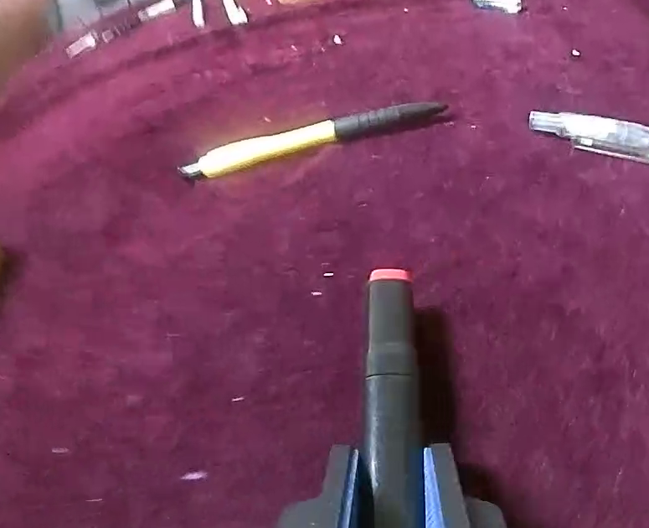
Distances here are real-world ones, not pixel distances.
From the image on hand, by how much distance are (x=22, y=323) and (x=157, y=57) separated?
282mm

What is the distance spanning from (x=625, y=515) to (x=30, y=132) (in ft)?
1.633

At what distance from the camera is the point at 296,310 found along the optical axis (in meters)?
0.173

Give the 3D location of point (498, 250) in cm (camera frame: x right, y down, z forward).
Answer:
(5.8, -0.5, 16.6)

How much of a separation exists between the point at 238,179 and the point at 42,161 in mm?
210

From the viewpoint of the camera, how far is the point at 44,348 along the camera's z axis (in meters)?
0.202

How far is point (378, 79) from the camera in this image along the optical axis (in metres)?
0.268

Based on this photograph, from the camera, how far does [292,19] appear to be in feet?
1.210

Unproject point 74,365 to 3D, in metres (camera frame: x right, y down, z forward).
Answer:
(-0.102, 0.038, 0.189)

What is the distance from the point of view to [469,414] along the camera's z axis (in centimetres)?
13.1

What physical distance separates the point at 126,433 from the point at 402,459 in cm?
10.0

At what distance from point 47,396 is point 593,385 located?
0.196m

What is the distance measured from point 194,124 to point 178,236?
10.1 centimetres

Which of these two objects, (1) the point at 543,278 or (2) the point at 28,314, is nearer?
(1) the point at 543,278

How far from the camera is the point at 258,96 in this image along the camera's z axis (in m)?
0.291

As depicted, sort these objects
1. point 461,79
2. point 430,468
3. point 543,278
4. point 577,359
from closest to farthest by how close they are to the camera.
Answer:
point 430,468 < point 577,359 < point 543,278 < point 461,79

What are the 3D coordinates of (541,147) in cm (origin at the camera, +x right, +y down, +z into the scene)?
(8.7, -5.0, 19.5)

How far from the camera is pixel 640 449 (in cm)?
10.8

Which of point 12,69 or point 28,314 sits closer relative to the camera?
point 28,314

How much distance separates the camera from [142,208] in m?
0.248

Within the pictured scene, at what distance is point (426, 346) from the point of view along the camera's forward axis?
14.9cm

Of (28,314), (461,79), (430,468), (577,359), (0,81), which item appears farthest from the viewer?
(0,81)

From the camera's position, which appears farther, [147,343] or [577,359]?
[147,343]
